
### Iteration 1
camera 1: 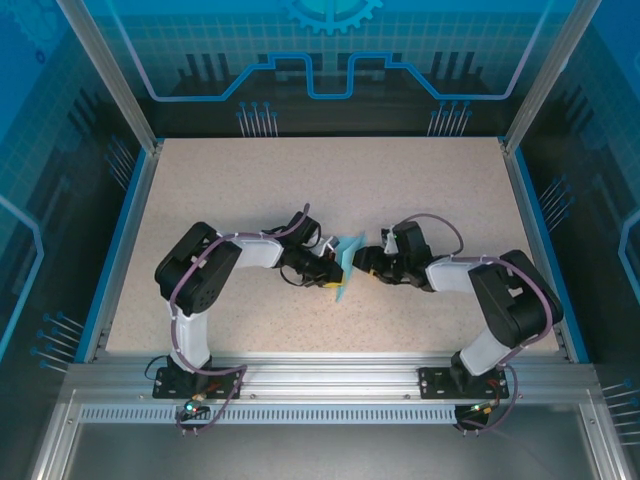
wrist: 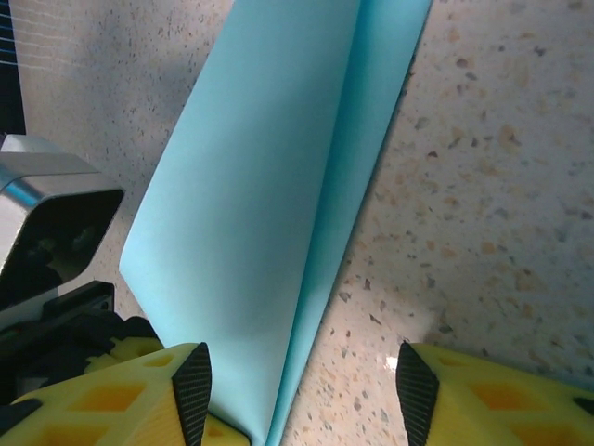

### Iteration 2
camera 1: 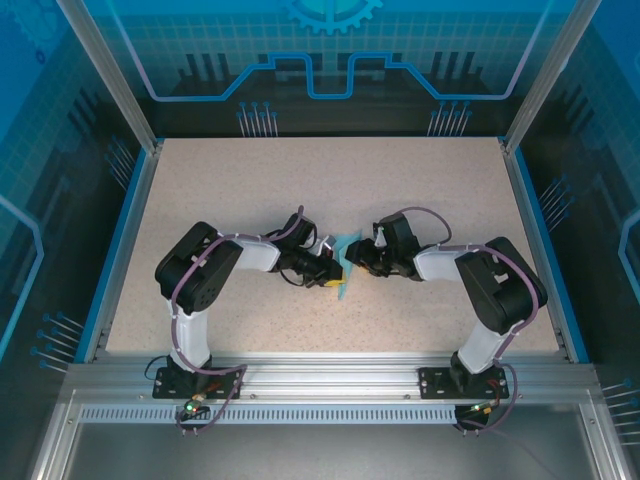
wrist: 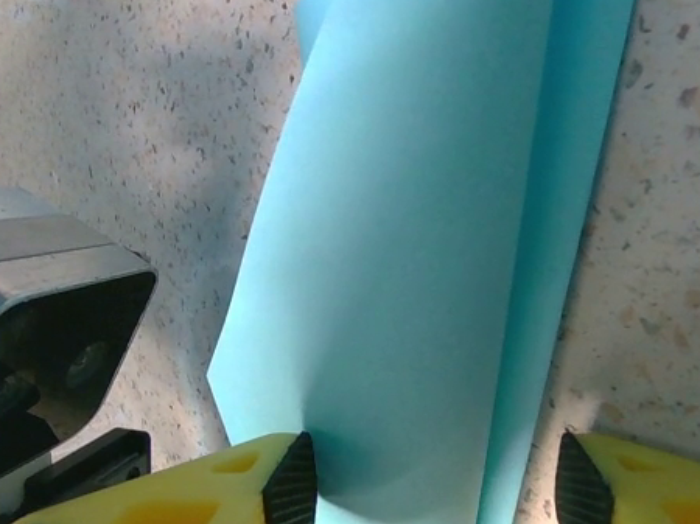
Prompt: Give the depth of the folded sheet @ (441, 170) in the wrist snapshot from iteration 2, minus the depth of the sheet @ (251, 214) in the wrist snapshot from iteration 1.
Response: -2.1 centimeters.


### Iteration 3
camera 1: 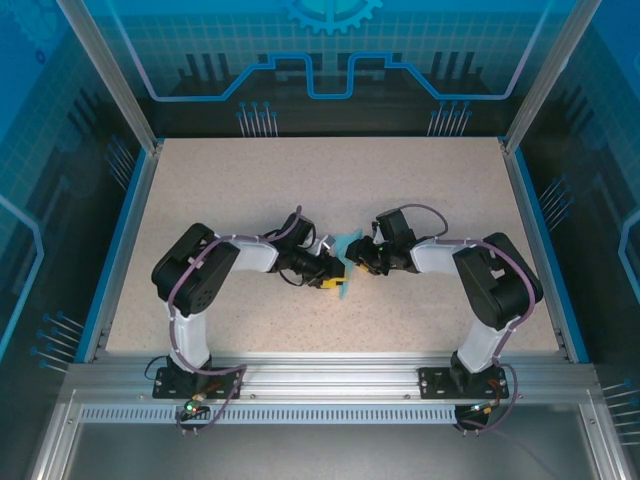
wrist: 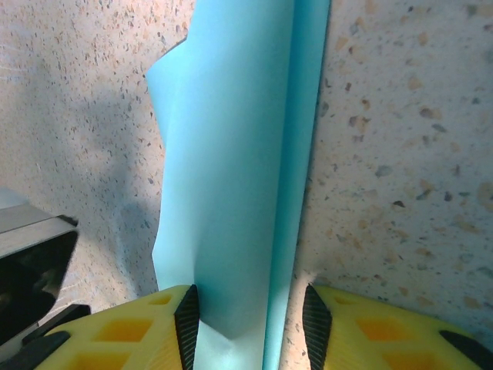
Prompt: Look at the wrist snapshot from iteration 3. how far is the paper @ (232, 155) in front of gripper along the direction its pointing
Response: 1.1 centimeters.

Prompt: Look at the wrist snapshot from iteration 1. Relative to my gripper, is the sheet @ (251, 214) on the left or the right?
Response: Left.

